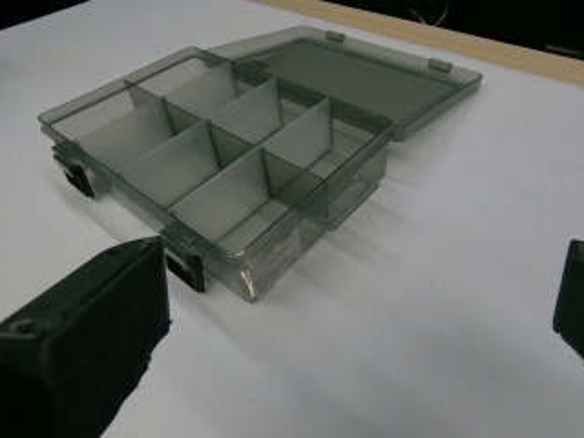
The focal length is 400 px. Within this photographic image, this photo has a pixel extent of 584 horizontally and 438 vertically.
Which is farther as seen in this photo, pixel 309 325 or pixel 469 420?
pixel 309 325

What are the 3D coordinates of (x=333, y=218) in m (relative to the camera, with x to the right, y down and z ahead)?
(0.020, 0.000, 0.191)

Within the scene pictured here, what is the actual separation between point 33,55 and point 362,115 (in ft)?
1.365

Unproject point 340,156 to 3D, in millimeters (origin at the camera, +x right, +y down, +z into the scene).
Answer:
(34, -44, 277)

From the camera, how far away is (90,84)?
1.302 feet

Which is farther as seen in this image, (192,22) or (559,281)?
(192,22)

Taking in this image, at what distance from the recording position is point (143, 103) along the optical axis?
0.981ft

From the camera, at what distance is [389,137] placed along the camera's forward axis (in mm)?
231

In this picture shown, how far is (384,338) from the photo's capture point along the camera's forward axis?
0.182 meters

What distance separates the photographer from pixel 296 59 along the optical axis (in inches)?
15.00

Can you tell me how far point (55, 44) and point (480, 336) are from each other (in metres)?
0.538

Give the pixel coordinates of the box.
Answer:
(236, 156)

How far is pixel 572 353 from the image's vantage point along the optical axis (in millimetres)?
165

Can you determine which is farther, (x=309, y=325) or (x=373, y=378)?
(x=309, y=325)

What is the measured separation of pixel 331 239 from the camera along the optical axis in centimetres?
22.7

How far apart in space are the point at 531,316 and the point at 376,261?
0.079 m

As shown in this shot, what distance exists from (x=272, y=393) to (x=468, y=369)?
0.085 metres

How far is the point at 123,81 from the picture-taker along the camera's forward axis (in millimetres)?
301
